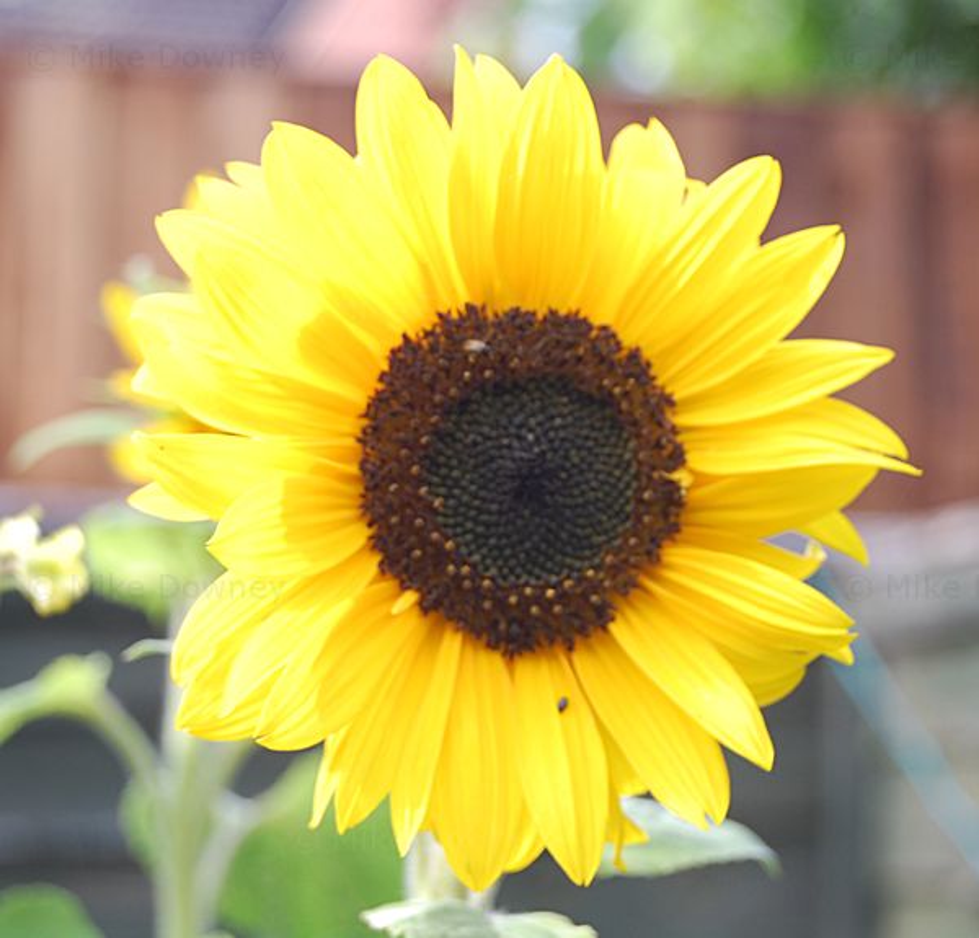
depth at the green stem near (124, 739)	631 millimetres
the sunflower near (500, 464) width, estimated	158 millimetres
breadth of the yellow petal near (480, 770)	15 millimetres
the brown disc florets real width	63 millimetres
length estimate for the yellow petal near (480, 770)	46 millimetres
